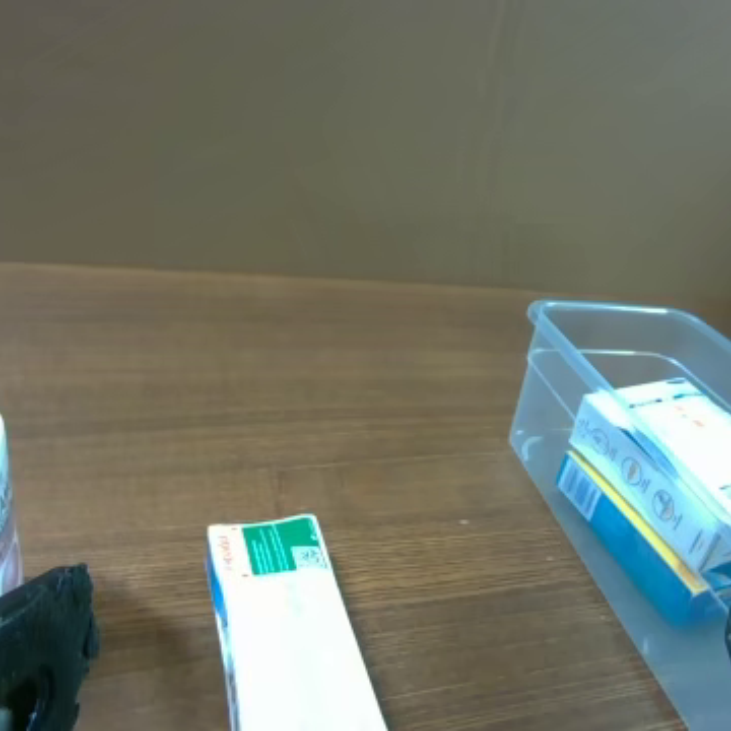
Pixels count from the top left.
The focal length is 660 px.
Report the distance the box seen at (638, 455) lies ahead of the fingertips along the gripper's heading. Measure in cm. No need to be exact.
In the gripper's forward direction, the gap from the tips to the box seen at (638, 455) measures 21 centimeters.
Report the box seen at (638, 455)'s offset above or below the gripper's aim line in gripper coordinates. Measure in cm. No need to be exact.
For the arm to point straight at the box seen at (638, 455), its up/down shift in the gripper frame is 11 centimeters down.
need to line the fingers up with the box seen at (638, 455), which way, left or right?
In the photo, the box seen at (638, 455) is found to the right of the gripper.
